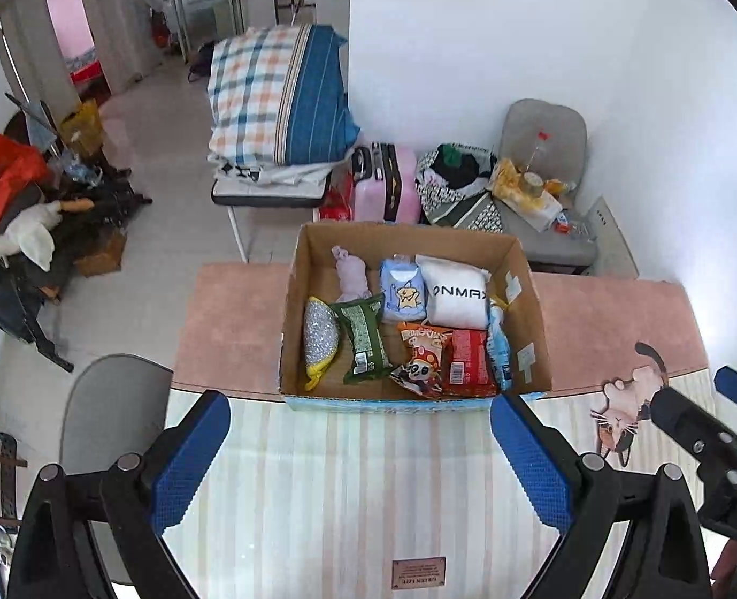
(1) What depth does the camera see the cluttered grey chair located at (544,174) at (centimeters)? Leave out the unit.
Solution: 103.0
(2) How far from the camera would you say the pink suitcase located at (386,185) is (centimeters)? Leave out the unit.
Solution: 97.5
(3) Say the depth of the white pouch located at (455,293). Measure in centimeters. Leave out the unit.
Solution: 45.5
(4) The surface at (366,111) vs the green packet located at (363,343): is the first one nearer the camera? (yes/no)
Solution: No.
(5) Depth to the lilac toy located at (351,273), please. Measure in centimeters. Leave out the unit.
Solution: 48.0
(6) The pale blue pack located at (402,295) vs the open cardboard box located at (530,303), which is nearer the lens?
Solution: open cardboard box
